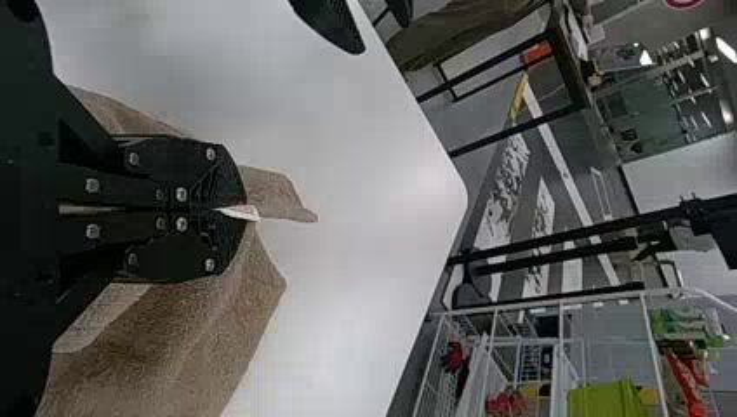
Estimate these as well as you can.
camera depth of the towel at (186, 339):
263 mm
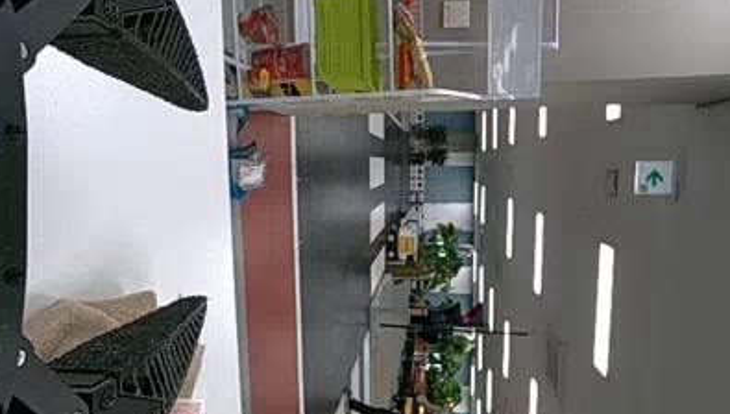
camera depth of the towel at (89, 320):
278 mm
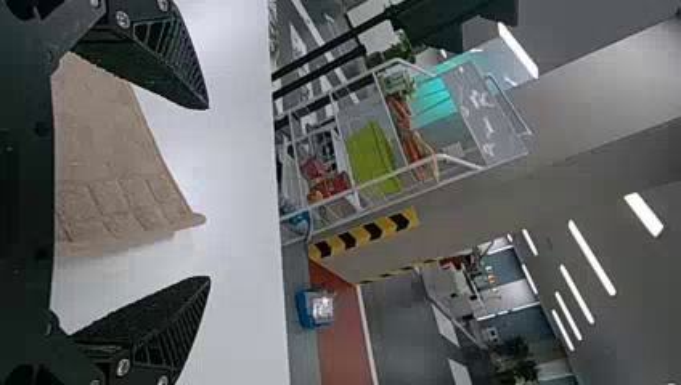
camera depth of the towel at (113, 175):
291 mm
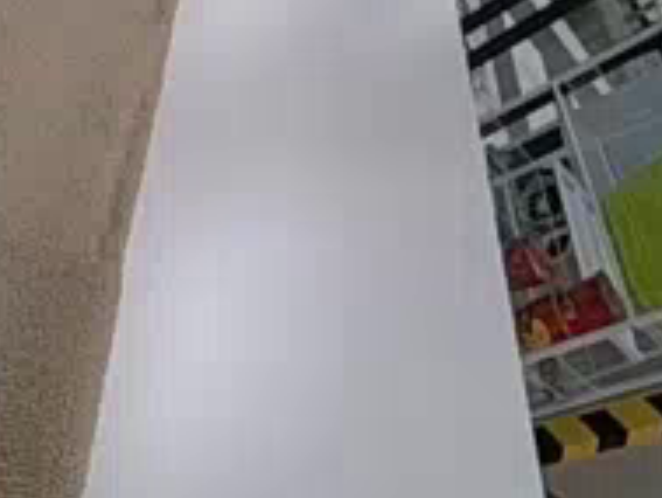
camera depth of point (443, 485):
414 mm
